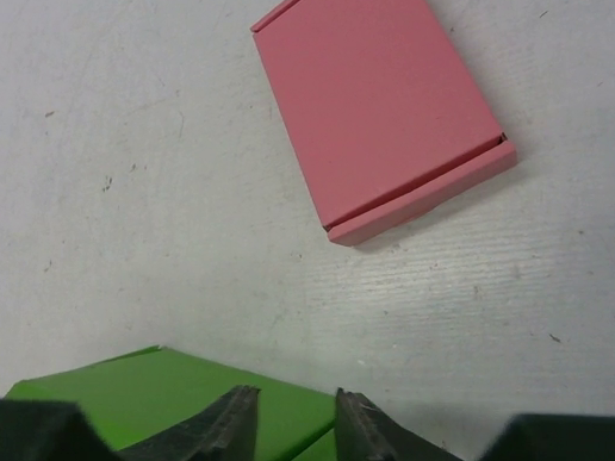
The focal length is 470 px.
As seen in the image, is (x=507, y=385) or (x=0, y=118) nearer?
(x=507, y=385)

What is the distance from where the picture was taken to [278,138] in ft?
0.81

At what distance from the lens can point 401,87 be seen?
0.620 ft

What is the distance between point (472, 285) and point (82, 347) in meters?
0.23

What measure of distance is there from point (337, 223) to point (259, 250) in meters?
0.06

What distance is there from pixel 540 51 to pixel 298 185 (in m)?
0.12

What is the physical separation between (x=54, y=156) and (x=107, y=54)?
0.09 m

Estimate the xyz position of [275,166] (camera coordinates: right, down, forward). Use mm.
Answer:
(-16, -33, 243)

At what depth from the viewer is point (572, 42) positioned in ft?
0.60

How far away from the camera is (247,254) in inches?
9.49

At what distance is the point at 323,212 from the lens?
0.643ft

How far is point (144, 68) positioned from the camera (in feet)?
1.02

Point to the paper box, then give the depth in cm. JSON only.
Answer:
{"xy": [157, 403], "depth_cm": 17.3}

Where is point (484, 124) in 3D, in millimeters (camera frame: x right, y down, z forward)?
(64, -39, 170)

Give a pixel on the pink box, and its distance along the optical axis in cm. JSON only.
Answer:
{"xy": [377, 93], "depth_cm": 19.4}

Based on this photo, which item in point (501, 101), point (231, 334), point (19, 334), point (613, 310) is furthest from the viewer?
point (19, 334)

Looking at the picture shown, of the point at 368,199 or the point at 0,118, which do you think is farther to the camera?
the point at 0,118

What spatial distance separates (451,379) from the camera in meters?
0.18

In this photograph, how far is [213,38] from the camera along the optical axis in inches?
11.17
